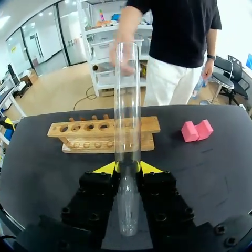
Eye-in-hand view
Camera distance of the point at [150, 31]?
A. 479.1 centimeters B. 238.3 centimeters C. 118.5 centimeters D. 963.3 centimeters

C. 118.5 centimeters

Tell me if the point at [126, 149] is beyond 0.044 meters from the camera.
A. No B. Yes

B. Yes

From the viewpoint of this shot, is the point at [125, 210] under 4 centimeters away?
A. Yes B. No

B. No

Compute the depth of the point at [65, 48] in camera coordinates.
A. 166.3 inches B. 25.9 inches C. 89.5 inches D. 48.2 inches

C. 89.5 inches

